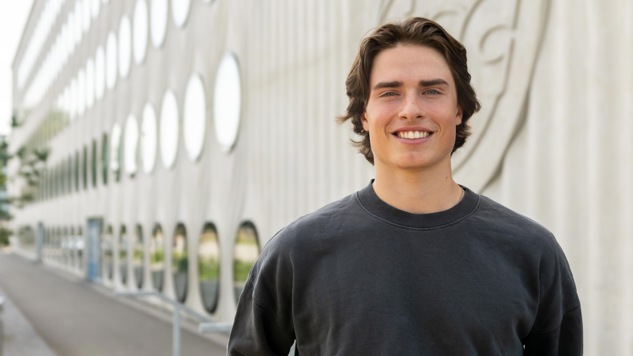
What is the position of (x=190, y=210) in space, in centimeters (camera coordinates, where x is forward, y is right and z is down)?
(1288, -282, 73)

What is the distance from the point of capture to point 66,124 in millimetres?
29406

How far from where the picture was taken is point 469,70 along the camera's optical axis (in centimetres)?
488

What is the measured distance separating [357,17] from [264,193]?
3.54 m

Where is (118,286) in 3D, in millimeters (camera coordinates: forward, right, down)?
(19469, -6694, 3666)

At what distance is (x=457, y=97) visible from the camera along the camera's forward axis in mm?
1744

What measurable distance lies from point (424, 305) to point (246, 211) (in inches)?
339

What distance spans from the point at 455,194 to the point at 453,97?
0.28 meters

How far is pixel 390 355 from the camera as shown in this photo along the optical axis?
1446 mm

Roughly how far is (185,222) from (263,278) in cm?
1182

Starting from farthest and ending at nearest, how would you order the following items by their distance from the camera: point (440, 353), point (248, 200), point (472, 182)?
1. point (248, 200)
2. point (472, 182)
3. point (440, 353)

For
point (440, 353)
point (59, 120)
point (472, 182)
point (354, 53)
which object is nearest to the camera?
point (440, 353)

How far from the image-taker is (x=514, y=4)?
4516 mm

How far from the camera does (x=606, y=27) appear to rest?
3.82m

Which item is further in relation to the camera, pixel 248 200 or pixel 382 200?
pixel 248 200

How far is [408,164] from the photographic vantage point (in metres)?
1.60

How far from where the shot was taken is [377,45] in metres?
1.67

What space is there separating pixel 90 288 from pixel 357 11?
1746cm

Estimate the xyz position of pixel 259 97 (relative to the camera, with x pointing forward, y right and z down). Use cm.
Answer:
(932, -92, -130)

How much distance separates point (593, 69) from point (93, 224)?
21883 millimetres

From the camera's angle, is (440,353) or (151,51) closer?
(440,353)

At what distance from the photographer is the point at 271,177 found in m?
8.90

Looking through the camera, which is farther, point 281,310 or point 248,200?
point 248,200
